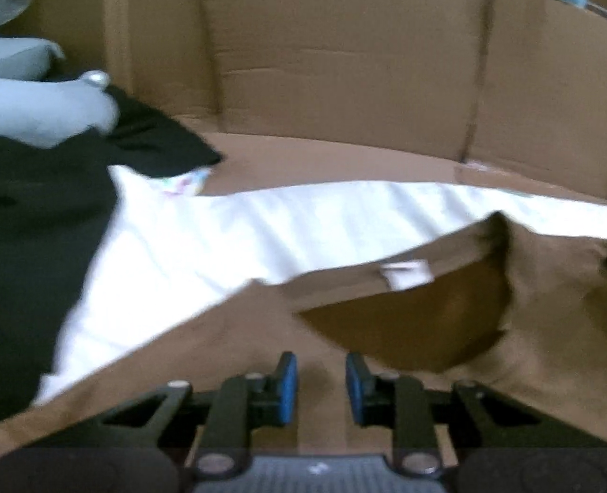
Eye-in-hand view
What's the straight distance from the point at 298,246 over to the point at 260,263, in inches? 1.1 in
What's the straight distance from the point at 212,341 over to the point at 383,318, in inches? 3.8 in
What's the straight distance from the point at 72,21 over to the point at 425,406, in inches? 18.4 in
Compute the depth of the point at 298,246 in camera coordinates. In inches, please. 9.0 in
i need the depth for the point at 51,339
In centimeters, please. 15.1 cm
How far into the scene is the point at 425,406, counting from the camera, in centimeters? 7.7 cm
